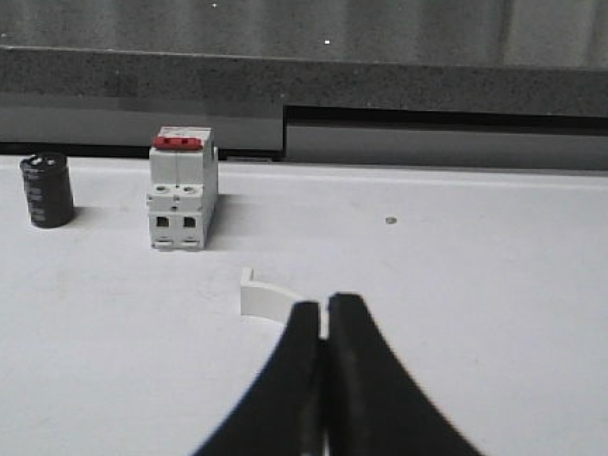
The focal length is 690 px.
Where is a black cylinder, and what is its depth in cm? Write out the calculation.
Position in the image: (45, 175)
Endpoints: (42, 154), (54, 226)
Apparent size = sqrt((54 - 42)**2 + (226 - 154)**2) = 73 px
True size ~ 5.1 cm
Depth = focal length * true size / apparent size = 690 * 5.1 / 73 = 48.2 cm
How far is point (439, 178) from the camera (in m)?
0.578
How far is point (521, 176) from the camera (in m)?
0.585
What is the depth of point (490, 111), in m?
0.552
